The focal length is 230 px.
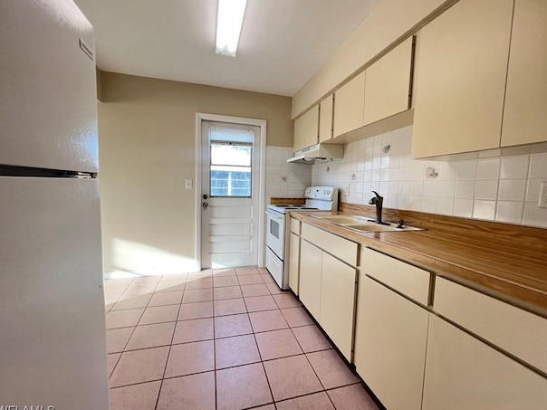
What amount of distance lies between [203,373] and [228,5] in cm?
246

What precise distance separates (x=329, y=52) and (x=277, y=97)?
1.15 m

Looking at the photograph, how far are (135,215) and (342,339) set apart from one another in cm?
260

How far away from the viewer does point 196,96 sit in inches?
113

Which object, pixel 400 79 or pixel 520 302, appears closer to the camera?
pixel 520 302

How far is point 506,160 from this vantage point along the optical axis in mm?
1168

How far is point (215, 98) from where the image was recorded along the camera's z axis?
2947mm

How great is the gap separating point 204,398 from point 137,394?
38cm

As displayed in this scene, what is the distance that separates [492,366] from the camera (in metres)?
0.68

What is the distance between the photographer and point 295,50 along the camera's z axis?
6.97 ft

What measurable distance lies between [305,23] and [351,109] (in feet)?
2.43

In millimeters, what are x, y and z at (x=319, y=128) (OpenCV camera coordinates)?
(504, -844, 2505)

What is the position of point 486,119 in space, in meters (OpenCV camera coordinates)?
(0.93, -0.37, 0.99)

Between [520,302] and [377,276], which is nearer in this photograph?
[520,302]

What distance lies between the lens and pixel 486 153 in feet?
3.79

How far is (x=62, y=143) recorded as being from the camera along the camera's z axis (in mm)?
639

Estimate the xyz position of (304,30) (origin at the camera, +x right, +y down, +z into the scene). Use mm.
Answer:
(254, -1411, 1847)

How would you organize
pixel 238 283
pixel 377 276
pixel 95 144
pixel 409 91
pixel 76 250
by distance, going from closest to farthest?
pixel 76 250 < pixel 95 144 < pixel 377 276 < pixel 409 91 < pixel 238 283

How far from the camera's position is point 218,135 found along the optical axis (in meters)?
3.05

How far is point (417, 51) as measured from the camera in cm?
134

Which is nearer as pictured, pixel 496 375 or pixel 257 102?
pixel 496 375

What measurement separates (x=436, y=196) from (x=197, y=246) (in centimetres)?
263

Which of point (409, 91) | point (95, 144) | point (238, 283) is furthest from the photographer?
point (238, 283)
